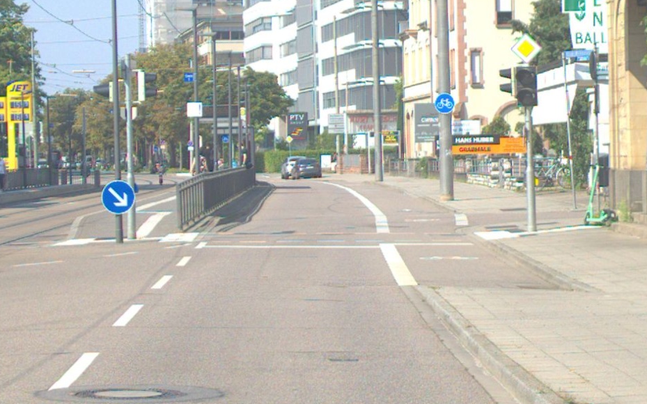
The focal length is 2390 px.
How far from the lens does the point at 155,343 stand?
20.2m

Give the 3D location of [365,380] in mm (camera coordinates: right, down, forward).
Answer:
(296, 1263, 16992)

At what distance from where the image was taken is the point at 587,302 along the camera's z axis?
80.6ft

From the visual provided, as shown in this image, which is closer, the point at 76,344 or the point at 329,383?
the point at 329,383

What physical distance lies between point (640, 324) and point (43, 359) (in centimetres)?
526

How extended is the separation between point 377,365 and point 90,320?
5.34 metres

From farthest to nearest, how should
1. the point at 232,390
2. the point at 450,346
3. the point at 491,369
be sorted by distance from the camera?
the point at 450,346, the point at 491,369, the point at 232,390

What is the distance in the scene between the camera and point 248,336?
20916 millimetres

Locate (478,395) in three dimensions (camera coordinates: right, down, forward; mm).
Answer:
(1035, 1286, 15925)

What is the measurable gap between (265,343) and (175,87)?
24.6 metres

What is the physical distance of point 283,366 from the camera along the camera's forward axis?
716 inches

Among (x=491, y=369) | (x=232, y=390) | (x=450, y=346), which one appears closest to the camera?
(x=232, y=390)

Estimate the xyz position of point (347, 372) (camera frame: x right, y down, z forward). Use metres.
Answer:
(0.18, 1.25, 17.59)

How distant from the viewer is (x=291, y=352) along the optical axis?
19.2 meters

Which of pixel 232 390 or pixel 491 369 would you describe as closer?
pixel 232 390

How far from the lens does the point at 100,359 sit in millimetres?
18508

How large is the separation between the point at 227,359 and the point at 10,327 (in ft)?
14.0

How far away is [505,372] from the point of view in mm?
17688

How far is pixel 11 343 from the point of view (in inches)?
804

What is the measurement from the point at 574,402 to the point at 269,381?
3267 mm

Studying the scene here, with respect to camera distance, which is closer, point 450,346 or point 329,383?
point 329,383

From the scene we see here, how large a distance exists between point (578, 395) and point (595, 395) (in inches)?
4.0

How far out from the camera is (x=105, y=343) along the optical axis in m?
20.1
